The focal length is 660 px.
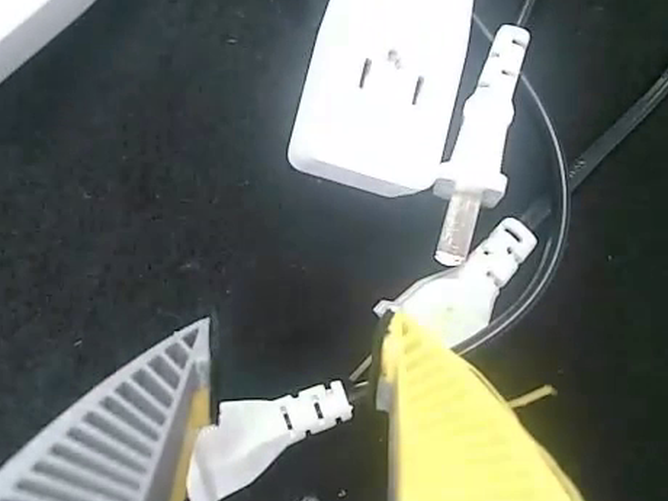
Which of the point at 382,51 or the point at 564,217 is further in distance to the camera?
the point at 564,217

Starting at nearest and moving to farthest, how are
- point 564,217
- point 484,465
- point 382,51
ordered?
point 484,465, point 382,51, point 564,217

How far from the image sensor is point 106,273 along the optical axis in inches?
5.76

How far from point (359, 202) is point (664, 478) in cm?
10.1

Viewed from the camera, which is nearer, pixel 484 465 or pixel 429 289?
pixel 484 465

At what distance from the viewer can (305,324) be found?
6.05 inches

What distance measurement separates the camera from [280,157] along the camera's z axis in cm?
15.2

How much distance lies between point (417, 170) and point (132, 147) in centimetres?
6.4

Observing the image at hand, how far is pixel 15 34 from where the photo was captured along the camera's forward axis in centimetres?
12.6

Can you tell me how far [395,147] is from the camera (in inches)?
5.51

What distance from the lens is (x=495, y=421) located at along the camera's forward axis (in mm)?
98

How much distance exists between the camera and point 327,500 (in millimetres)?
155

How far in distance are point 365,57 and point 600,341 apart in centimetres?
9.0

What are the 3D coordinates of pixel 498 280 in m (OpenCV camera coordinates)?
(0.037, 0.007, 0.154)

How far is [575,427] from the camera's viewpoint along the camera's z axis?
16.5 cm

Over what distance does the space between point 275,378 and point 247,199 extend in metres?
0.04

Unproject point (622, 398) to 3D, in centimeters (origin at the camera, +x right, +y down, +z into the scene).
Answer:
(7.0, 3.6, 16.8)
